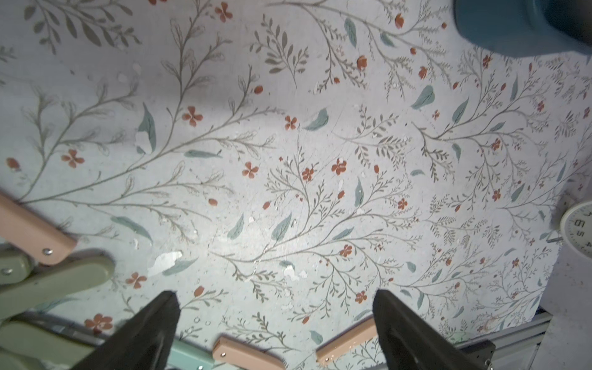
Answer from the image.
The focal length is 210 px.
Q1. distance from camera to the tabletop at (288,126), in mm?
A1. 191 millimetres

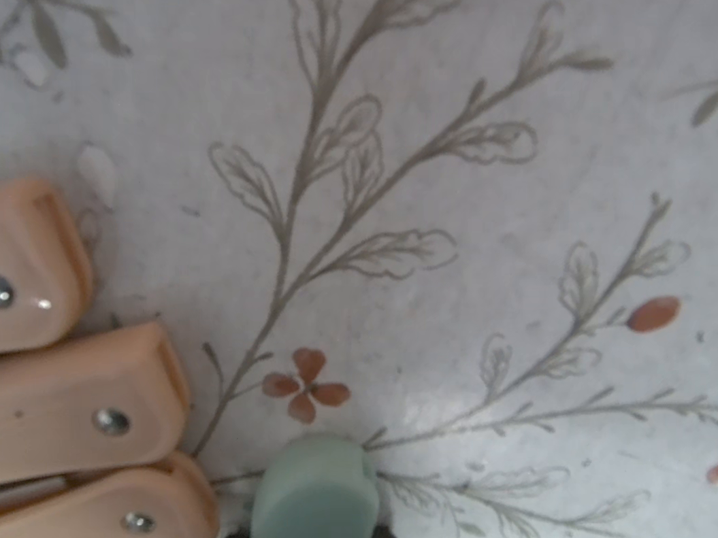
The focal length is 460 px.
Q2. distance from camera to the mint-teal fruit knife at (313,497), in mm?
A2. 78 millimetres

